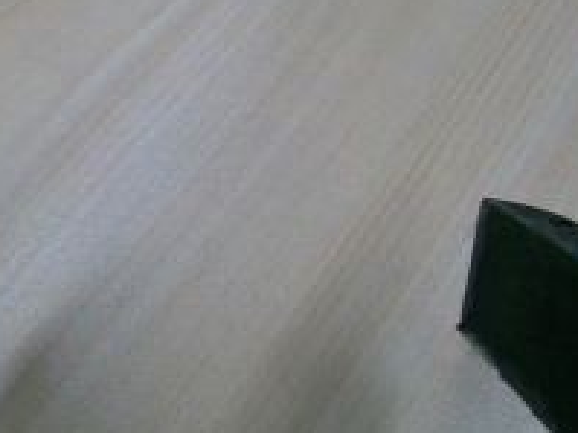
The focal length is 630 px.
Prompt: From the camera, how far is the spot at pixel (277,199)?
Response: Roughly 13.7 cm.

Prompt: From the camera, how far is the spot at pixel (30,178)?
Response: Roughly 12.7 cm.

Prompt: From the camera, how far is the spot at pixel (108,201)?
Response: Roughly 12.9 cm.

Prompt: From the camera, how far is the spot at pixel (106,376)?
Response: Roughly 11.4 cm.

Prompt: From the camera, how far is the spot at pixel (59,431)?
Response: Roughly 10.8 cm.

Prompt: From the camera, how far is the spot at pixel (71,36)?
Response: Roughly 14.5 cm.

